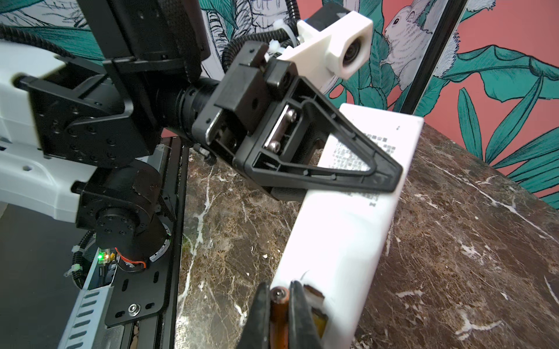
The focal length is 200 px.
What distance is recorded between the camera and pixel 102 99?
15.4 centimetres

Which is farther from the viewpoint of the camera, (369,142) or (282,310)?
(369,142)

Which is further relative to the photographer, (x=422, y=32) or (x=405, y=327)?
(x=422, y=32)

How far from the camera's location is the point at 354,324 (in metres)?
0.10

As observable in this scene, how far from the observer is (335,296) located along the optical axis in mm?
100

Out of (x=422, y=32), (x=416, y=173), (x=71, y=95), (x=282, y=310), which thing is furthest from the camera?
(x=422, y=32)

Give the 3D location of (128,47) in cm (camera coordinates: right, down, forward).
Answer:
(-9.9, -8.3, 13.0)

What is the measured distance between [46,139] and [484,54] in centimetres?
80.5

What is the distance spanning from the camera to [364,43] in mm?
150

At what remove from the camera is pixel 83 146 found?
0.15m

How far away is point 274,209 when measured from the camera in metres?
0.38

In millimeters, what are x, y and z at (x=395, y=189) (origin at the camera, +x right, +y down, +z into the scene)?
(62, 4, 102)

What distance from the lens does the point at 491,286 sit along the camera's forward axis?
28.7 cm

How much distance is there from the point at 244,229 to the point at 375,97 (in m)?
0.58

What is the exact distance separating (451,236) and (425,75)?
50.3cm

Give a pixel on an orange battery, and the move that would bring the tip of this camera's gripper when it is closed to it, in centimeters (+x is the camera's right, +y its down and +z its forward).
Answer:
(279, 317), offset (0.2, 0.1, -1.5)

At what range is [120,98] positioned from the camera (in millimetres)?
161

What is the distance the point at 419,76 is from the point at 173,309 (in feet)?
2.73
